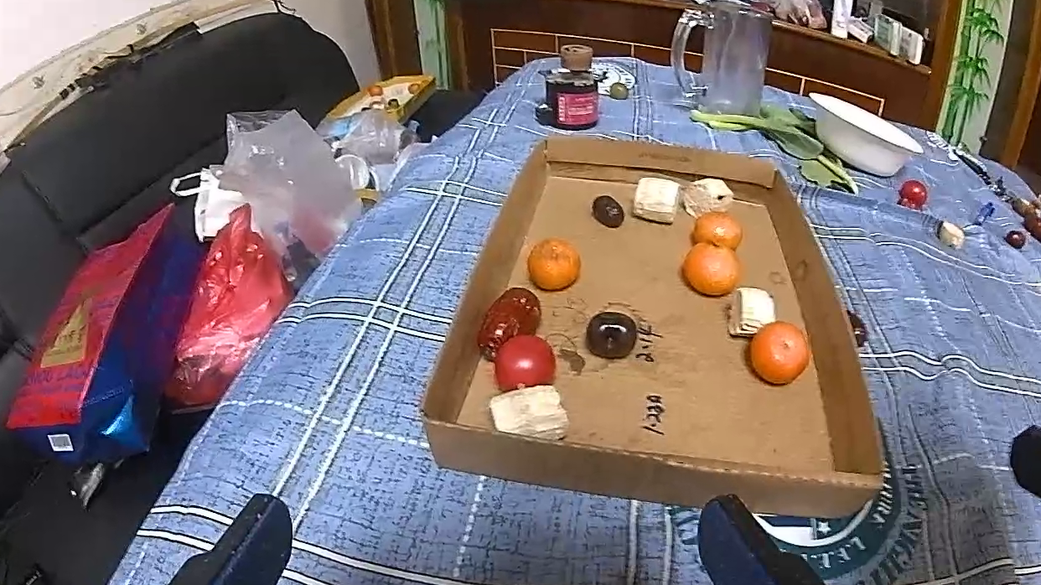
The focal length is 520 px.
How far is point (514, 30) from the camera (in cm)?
111.9
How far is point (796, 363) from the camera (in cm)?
23.6
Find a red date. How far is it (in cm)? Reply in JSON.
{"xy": [508, 320], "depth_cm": 26.5}
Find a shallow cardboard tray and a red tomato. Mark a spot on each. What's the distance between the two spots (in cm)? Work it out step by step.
Shallow cardboard tray: pixel (650, 475), depth ≈ 19.4 cm
Red tomato: pixel (525, 362), depth ≈ 24.3 cm
Gap across the image ≈ 6.5 cm
Depth gap = 24.3 - 19.4 = 4.9 cm
Total distance = √(gap across the image² + depth gap²) = √(6.5² + 4.9²) = 8.1 cm
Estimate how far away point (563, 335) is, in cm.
28.6
